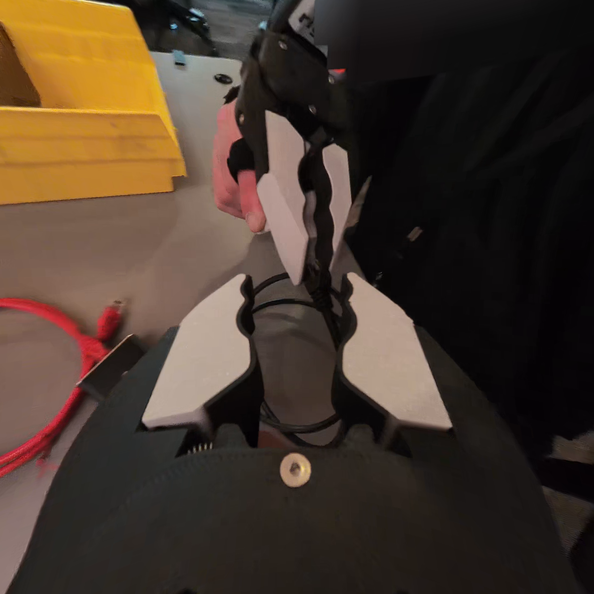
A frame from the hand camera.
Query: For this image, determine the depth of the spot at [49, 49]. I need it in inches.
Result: It's about 12.0 in away.
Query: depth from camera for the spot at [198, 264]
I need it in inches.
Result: Roughly 11.3 in from the viewpoint.
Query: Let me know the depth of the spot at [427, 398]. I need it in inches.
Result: I'd estimate 2.6 in.
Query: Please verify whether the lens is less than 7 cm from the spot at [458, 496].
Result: Yes
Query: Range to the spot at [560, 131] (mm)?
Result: Approximately 170 mm.
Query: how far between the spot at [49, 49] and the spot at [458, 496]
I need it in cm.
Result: Straight line: 54.2 cm.
